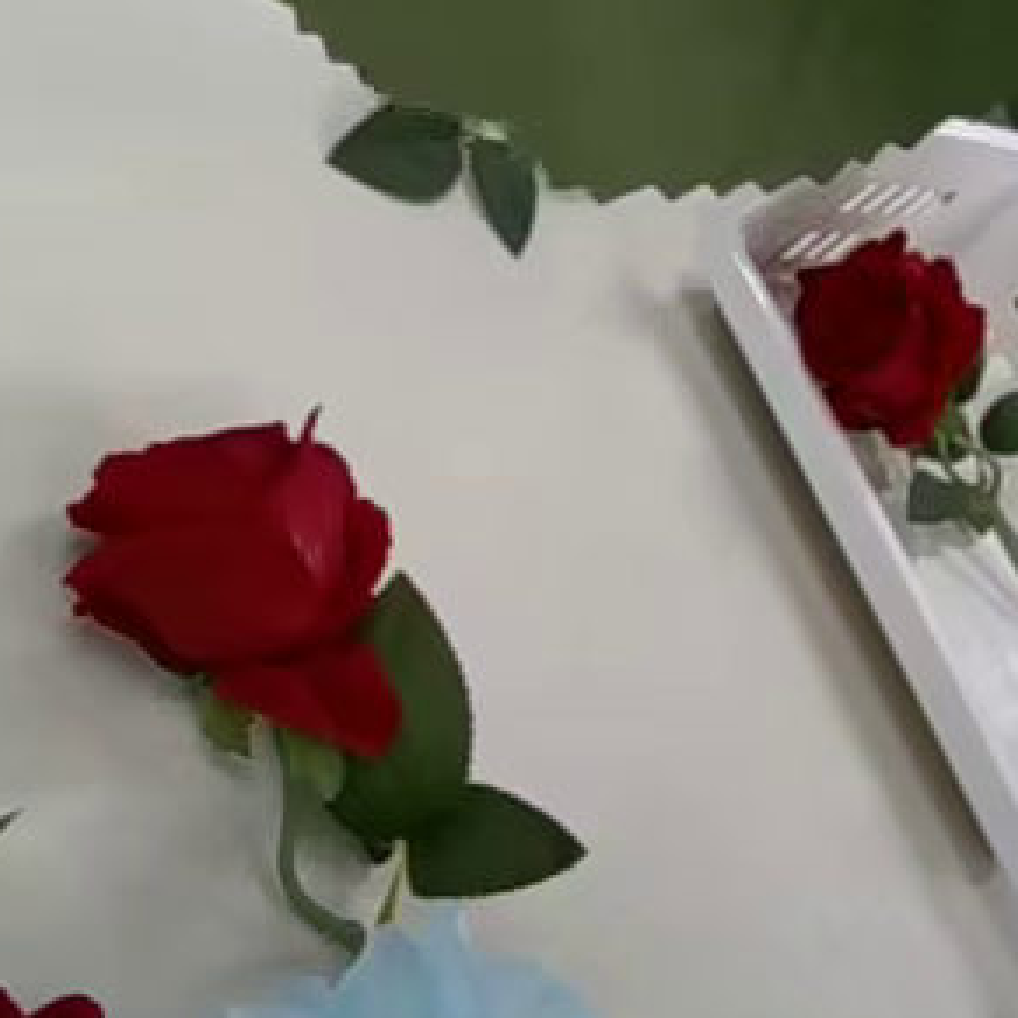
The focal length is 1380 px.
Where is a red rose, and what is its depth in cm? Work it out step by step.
Position in the image: (886, 337)
Edge pixels: (816, 385), (975, 305)
Apparent span = √((975 − 816)² + (385 − 305)²) = 178 px
Actual span ≈ 8.1 cm
Distance = focal length × actual span ÷ apparent span = 1380 × 8.1 ÷ 178 = 62.8 cm
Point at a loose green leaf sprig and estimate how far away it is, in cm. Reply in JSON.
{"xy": [463, 162], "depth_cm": 58.5}
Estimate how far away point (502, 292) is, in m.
0.56
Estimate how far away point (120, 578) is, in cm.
33.6
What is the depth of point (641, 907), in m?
0.45
